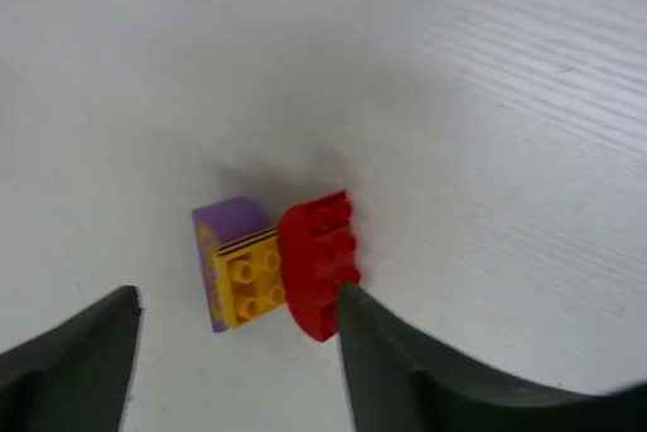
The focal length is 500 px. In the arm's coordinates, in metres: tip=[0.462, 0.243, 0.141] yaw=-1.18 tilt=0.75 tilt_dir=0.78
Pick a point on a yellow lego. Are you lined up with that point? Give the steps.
Yellow lego: at (247, 263)
Going straight down, the gripper lands at: (298, 242)
Gap right in the image ≈ -0.019 m
Gap up in the image ≈ -0.007 m
Image right, in the arm's axes = (cos(yaw), sin(yaw)) = (cos(-1.18), sin(-1.18)) = (0.381, -0.925)
Image up, in the arm's axes = (-sin(yaw), cos(yaw)) = (0.925, 0.381)
Move = gap right · image right + gap up · image up = -0.019 · (0.381, -0.925) + (-0.007) · (0.925, 0.381) = (-0.014, 0.015) m
New position = tip + move = (0.462, 0.243) + (-0.014, 0.015) = (0.448, 0.258) m
Length of the move = √((-0.014)² + 0.015²) = 0.021 m
Lined up (within 0.02 m)? 0.021 ≥ 0.02, so no
